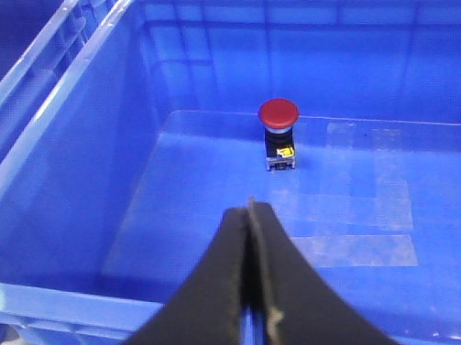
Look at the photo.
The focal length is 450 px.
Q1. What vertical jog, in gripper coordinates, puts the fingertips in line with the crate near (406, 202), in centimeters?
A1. In the gripper's own frame, the vertical correction needed to align with the crate near (406, 202) is 16.0 cm down.

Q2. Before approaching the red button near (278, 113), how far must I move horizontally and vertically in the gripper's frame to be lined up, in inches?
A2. Move the gripper 1.2 in right and 3.1 in down.

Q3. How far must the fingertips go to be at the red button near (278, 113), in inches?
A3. I'd put it at 12.7 in.

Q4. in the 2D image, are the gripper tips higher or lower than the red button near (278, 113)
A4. In the 2D image, the gripper tips appear lower than the red button near (278, 113).

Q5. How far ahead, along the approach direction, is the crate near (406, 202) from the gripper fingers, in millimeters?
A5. About 284 mm.

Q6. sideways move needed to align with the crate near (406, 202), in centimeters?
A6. 15.5 cm right.

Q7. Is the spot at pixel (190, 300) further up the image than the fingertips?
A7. No.

